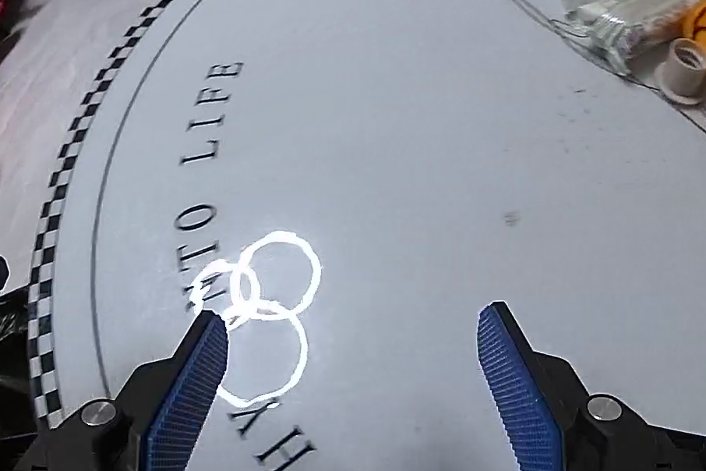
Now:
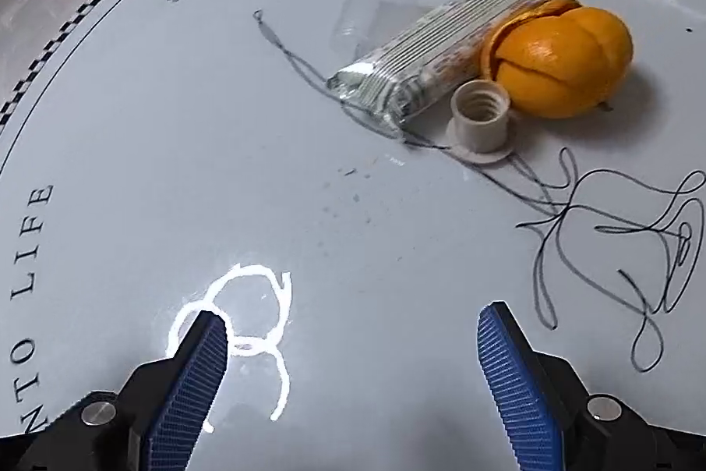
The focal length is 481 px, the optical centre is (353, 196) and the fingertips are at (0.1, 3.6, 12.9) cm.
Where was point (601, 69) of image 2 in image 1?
out of view
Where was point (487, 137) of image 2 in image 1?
[690, 83]
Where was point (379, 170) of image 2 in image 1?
[603, 93]
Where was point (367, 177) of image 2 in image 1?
[594, 96]
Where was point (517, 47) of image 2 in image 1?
out of view
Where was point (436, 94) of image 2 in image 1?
[649, 44]
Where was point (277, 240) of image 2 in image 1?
[521, 136]
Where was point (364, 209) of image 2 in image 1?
[595, 120]
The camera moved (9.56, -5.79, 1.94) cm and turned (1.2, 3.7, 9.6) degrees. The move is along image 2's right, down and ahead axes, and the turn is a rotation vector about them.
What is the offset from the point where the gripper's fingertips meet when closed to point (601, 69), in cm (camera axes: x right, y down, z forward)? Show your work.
In image 1: out of view, so can't triangulate
Depth ≈ 16.6 cm
Right of the camera ≈ 9.7 cm
Down from the camera ≈ -5.0 cm
Offset = (right, down, depth) − fingertips = (9.7, -5.0, 16.6) − (0.1, 3.6, 12.9) = (9.6, -8.6, 3.7) cm
Would closing now pinch that exact spot? no
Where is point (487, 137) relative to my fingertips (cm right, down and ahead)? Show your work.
In image 1: (690, 83)
Lens distortion: too large to triangulate
Depth ≈ 19.2 cm
Right of the camera ≈ 5.5 cm
Down from the camera ≈ -2.4 cm
Offset = (right, down, depth) − fingertips = (5.5, -2.4, 19.2) − (0.1, 3.6, 12.9) = (5.4, -6.0, 6.3) cm
Would closing now pinch that exact spot? no
